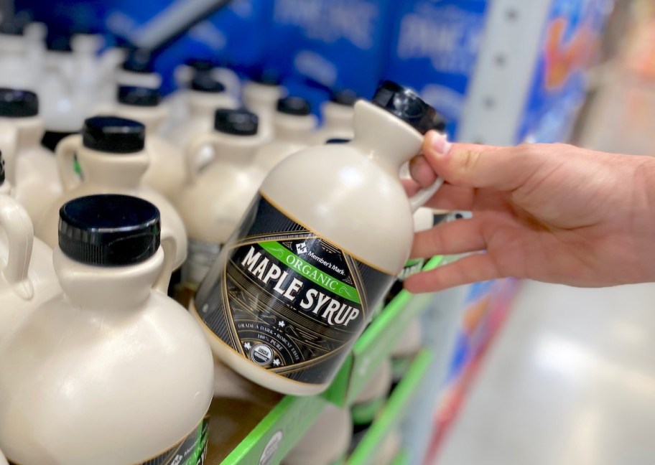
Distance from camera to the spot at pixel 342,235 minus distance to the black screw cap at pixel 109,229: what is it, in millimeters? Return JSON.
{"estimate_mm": 98}

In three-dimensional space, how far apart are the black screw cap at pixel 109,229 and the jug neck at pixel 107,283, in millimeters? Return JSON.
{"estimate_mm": 27}

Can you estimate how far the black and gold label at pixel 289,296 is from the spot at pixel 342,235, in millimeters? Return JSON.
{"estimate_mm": 44}

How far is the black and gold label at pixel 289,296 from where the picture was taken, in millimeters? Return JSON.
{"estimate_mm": 500}

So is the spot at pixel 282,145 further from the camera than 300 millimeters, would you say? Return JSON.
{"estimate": true}

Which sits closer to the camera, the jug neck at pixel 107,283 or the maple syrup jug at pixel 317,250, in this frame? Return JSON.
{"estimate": "jug neck"}

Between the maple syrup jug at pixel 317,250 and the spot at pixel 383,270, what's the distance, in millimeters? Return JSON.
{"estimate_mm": 43}

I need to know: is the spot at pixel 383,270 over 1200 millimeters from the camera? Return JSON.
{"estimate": false}

